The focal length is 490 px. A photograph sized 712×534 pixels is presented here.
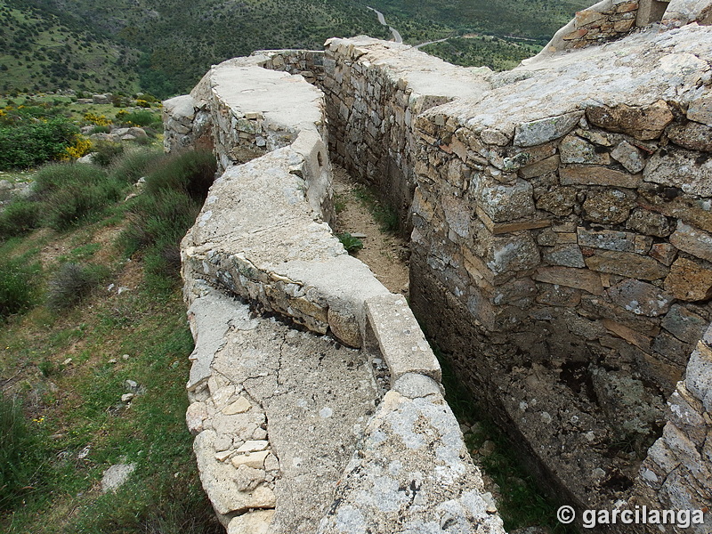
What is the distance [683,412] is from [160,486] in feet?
9.49

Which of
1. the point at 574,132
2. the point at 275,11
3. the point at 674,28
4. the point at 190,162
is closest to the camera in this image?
the point at 574,132

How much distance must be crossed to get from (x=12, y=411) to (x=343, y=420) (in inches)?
106

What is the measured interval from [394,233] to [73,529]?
15.4 feet

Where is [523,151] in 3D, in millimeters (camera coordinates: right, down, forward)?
(1030, -708, 2979)

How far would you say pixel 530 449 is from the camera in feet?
11.1

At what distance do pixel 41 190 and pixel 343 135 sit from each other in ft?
17.8

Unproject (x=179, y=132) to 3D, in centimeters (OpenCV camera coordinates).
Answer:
(-311, -237, 854)

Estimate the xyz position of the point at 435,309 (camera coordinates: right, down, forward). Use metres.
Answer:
(0.71, 0.38, 4.32)

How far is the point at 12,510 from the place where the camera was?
3.09 m

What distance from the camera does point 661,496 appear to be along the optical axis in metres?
2.39

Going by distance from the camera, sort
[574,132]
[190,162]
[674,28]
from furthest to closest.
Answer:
[190,162]
[674,28]
[574,132]

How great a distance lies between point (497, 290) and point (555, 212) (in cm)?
65

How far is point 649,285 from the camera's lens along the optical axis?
2961 mm

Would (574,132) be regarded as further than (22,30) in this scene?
No

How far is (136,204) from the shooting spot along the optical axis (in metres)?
6.83

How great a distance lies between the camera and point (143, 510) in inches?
111

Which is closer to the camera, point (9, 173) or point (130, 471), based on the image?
point (130, 471)

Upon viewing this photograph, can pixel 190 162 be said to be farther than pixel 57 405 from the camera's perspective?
Yes

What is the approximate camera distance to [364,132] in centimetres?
791

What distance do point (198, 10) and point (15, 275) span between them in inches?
1103

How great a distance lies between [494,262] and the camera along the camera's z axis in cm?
327

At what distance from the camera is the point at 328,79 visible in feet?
30.8
